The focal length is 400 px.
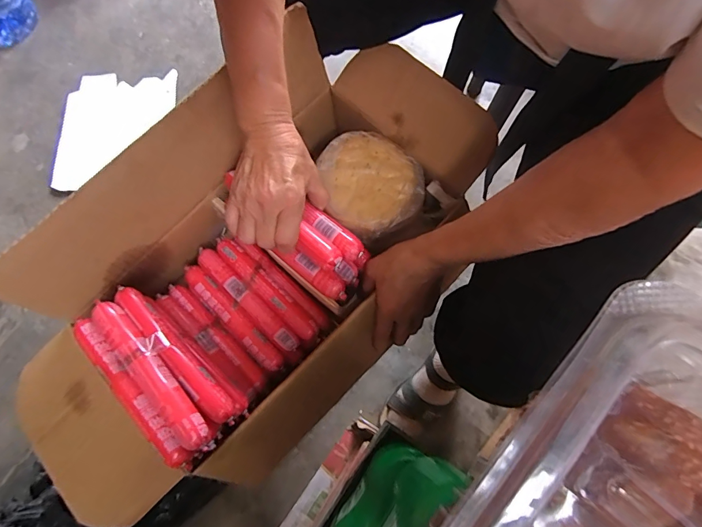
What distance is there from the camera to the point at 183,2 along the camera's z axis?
1.035 m

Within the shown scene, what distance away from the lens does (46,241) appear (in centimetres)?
34.9

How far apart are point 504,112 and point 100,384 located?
23.10 inches

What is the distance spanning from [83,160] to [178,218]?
0.643m

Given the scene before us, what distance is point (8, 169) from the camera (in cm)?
90.2

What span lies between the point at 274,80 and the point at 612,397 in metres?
0.336

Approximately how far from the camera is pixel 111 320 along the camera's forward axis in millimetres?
370

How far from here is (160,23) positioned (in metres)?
1.017

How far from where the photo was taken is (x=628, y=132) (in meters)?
0.240

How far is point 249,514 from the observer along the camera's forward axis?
682mm

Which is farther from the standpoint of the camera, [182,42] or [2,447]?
[182,42]

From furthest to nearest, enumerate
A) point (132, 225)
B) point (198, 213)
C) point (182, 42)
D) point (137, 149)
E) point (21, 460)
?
1. point (182, 42)
2. point (21, 460)
3. point (198, 213)
4. point (132, 225)
5. point (137, 149)

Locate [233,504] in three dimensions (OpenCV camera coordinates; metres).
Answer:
(-0.204, 0.419, 0.688)

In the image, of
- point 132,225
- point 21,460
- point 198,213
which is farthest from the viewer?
point 21,460

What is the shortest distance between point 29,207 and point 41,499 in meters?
0.593

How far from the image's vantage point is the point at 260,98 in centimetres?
35.0

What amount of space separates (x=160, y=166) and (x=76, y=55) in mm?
910

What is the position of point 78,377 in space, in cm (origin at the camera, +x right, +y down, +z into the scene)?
(-27.9, 11.7, 40.6)

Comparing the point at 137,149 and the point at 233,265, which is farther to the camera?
the point at 233,265

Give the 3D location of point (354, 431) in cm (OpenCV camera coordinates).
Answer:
(0.6, 29.4, 69.3)

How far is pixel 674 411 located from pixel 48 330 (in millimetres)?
938

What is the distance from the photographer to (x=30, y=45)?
40.59 inches

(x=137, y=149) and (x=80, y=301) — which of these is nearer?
(x=137, y=149)
